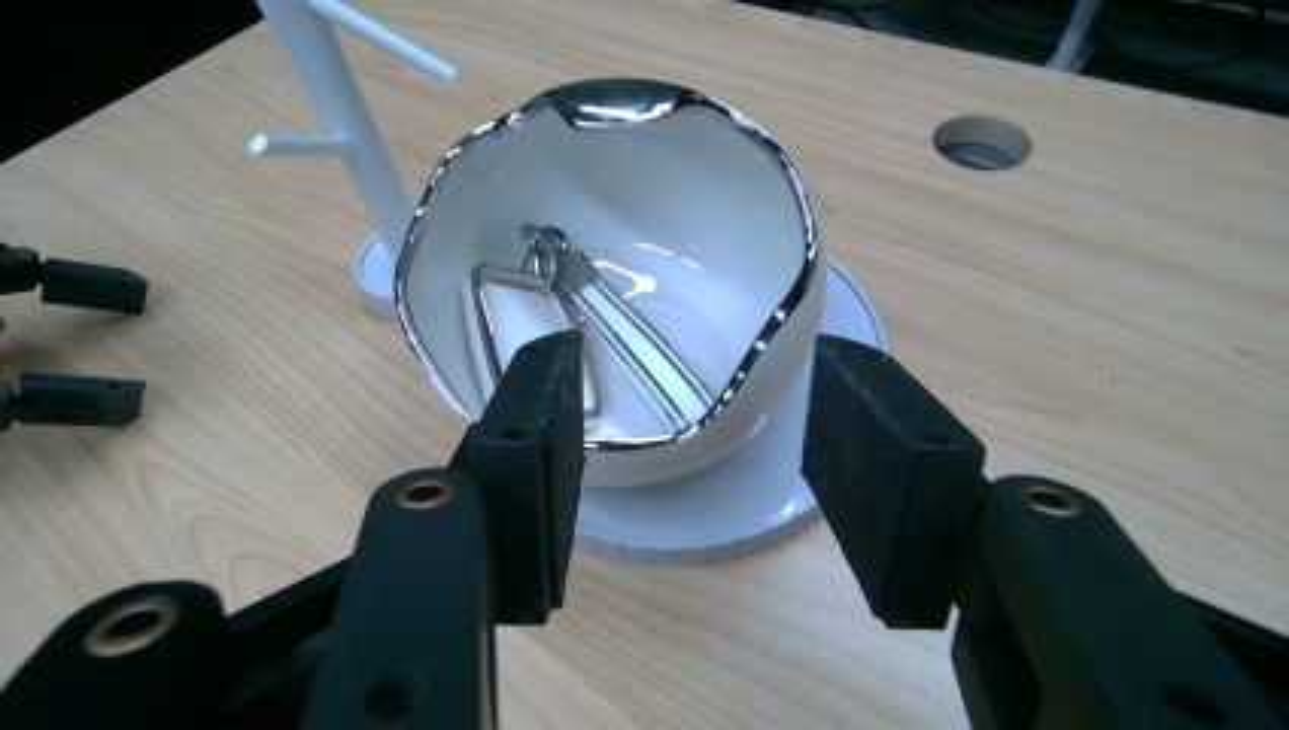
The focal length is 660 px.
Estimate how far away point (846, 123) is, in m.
0.374
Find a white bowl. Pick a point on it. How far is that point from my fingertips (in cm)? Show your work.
Where the fingertips would meet: at (695, 403), depth ~ 11.2 cm
White bowl: at (624, 159), depth ~ 24.5 cm
Forward = object depth - fingertip depth = 24.5 - 11.2 = 13.3 cm
Right of the fingertips ~ -1.6 cm
Down from the fingertips ~ -8.2 cm
Distance = sqrt(forward**2 + right**2 + down**2) = sqrt(13.3**2 + (-1.6)**2 + (-8.2)**2) = 15.7 cm
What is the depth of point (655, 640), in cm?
21.9
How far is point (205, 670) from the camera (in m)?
0.055
